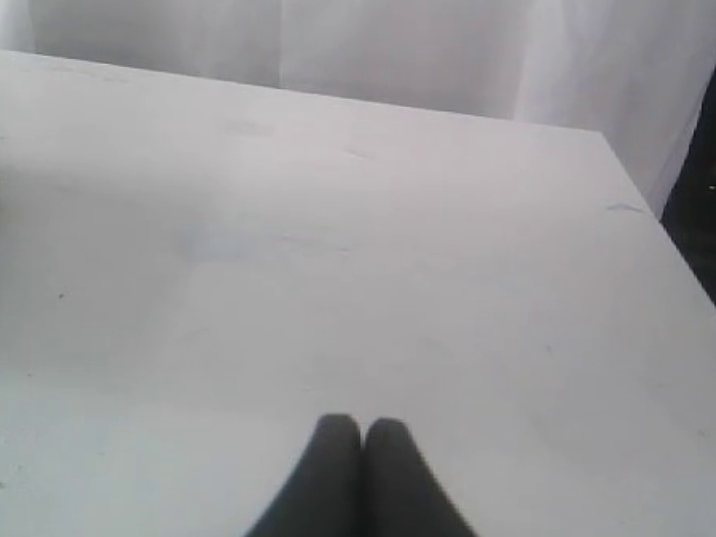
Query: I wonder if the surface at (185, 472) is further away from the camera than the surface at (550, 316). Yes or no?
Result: No.
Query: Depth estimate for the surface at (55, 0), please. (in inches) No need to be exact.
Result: Roughly 30 inches.
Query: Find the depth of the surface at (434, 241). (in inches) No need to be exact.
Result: Roughly 21 inches.
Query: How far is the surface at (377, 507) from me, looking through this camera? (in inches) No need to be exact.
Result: Roughly 4 inches.
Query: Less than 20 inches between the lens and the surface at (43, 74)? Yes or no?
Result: No.
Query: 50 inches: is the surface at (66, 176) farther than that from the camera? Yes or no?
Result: No.
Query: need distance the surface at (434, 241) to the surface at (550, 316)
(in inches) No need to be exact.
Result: Roughly 4 inches.
